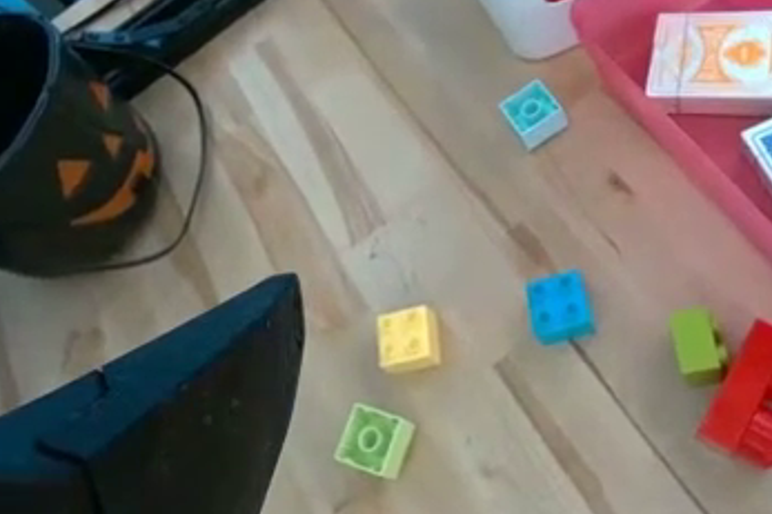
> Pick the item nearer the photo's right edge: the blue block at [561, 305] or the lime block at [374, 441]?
the blue block
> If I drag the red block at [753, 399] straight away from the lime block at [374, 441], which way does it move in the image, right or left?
right
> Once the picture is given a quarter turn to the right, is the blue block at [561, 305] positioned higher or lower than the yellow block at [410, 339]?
lower
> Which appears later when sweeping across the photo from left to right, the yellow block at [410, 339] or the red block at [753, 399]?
the red block
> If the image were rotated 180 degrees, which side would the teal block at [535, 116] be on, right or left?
left
